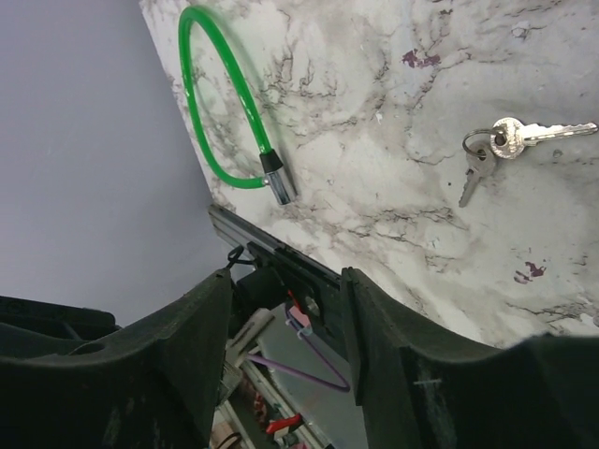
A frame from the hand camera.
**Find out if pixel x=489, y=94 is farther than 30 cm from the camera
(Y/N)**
N

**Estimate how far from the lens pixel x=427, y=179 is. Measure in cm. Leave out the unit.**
23.5

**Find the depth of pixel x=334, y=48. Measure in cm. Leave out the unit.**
25.1

